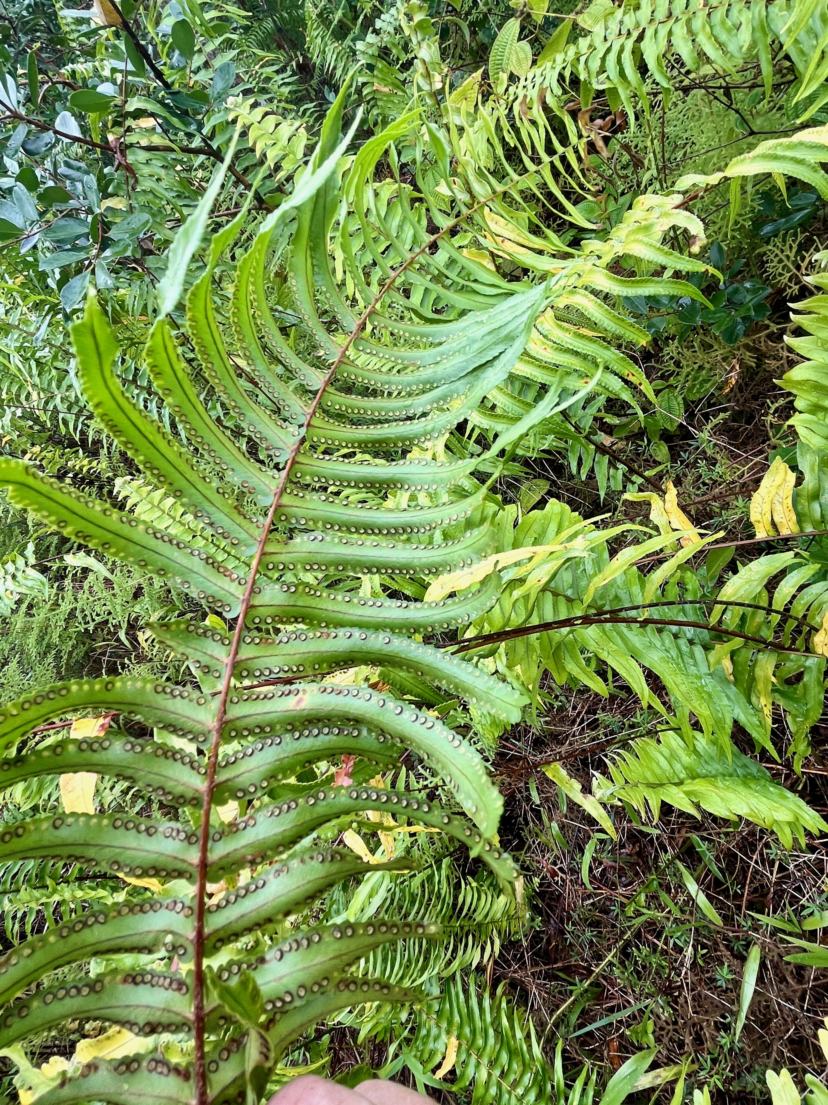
Prompt: Depth-wise, the dry stick at [613, 455] or the yellow leaf at [775, 502]: which comes first? Answer in a sentence.
Response: From the camera's viewpoint, the closer of the dry stick at [613, 455] and the yellow leaf at [775, 502] is the yellow leaf.

Prompt: Depth-wise, the point at [522, 808] or the thin brown twig at [614, 621]: which comes first? Answer in a sentence.
Response: From the camera's viewpoint, the closer of the point at [522, 808] and the thin brown twig at [614, 621] is the thin brown twig at [614, 621].

Prompt: Depth-wise, the point at [314, 547] or the point at [818, 538]: which comes first? Answer in a sentence.
Response: From the camera's viewpoint, the closer of the point at [314, 547] and the point at [818, 538] is the point at [314, 547].

Prompt: The point at [434, 363]: more than 200 millimeters from the lens or not?
Response: yes

Prompt: Give me the direct distance from the point at [314, 547] to the thin brown twig at [614, 621]. Answer in a sentence.
Response: A straight line from the point at [314, 547] to the thin brown twig at [614, 621] would be 163 millimeters long.

Prompt: Kindly provide the distance between the yellow leaf at [775, 502] and the point at [434, 363]. Answer in a sentence.
Response: The yellow leaf at [775, 502] and the point at [434, 363] sit about 190 millimeters from each other.

